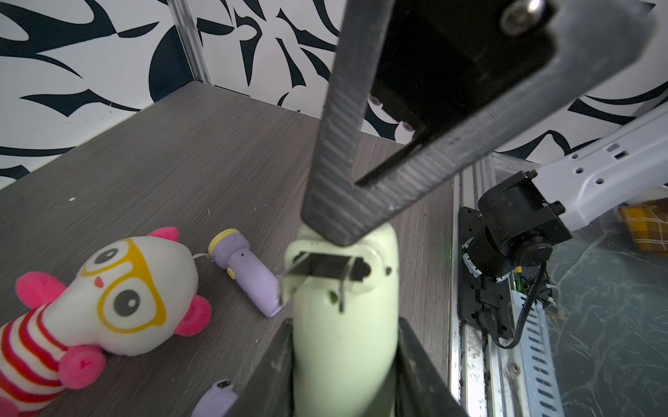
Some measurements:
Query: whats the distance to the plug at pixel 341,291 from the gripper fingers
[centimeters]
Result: 4.4
